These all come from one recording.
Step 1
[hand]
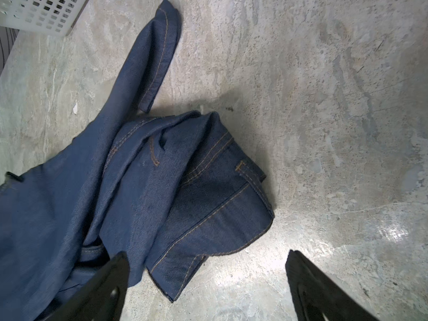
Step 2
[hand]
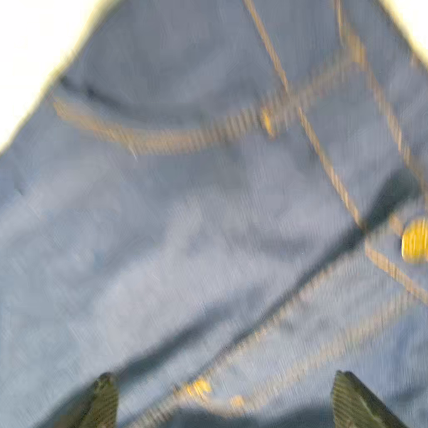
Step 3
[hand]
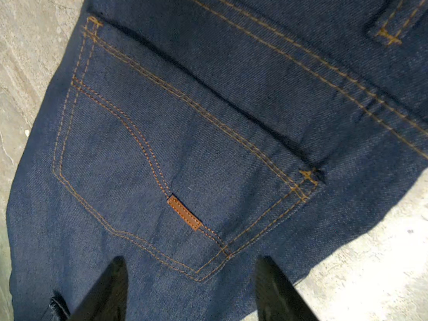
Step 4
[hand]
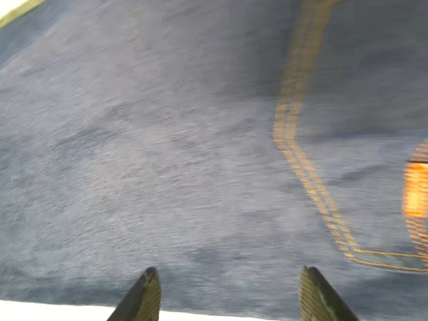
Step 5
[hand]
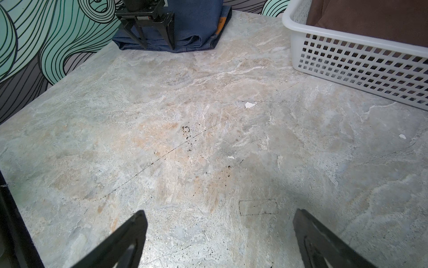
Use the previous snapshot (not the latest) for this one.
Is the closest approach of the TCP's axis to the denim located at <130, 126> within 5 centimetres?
no
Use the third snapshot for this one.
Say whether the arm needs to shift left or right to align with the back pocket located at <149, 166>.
left
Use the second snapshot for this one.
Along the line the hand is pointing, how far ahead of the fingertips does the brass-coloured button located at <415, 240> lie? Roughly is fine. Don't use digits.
nine centimetres
